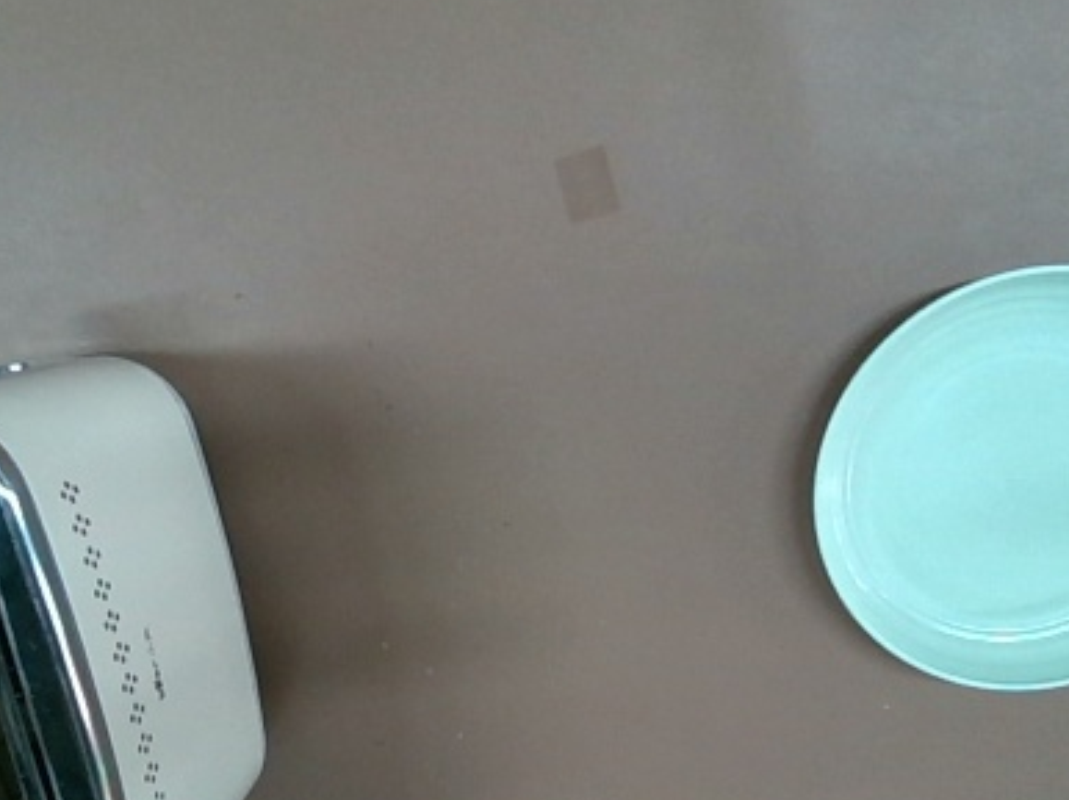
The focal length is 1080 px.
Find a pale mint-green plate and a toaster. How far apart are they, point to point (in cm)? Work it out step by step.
Pale mint-green plate: at (1042, 460), depth: about 50.2 cm
Toaster: at (9, 524), depth: about 37.4 cm
Gap across the image: about 43.0 cm
Depth gap = 50.2 - 37.4 = 12.8 cm
Straight-line distance = sqrt(gap across the image^2 + depth gap^2) = sqrt(43.0^2 + 12.8^2) = 44.9 cm
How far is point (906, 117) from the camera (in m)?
0.474
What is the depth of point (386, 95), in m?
0.494
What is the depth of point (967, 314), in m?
0.483
